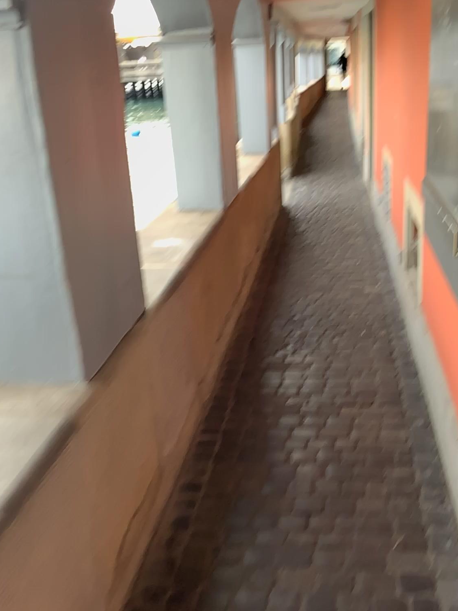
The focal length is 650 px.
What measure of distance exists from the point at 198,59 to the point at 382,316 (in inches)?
70.4

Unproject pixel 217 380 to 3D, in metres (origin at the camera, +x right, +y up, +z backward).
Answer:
(-0.06, -0.36, -3.20)

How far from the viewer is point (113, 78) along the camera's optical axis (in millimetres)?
1940

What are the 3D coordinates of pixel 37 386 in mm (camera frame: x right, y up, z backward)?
(-510, -215, -1765)

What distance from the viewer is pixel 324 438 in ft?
8.76

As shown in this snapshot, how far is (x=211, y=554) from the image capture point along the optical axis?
6.89 feet

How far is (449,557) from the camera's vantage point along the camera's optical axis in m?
1.99

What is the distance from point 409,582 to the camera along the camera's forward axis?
1918 millimetres

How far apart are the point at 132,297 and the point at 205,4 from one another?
1949 millimetres

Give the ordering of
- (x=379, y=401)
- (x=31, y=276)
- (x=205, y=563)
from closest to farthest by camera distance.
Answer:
(x=31, y=276) → (x=205, y=563) → (x=379, y=401)

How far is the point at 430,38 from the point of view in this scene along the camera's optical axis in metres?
2.03

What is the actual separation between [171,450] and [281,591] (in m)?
0.66

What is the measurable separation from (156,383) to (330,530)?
0.75 metres

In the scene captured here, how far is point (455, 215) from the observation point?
2.00 m

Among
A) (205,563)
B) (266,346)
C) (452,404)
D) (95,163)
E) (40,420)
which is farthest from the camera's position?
(266,346)

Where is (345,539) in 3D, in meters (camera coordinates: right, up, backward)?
(0.37, -0.75, -2.12)

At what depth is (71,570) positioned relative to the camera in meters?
1.53

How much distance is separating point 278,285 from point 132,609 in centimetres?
283

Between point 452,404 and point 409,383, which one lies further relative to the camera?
point 409,383

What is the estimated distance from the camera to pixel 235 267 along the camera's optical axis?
3.84m

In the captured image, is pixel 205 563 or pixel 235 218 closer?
pixel 205 563

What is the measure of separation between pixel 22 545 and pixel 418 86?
3577 mm

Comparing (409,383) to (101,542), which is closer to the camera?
(101,542)
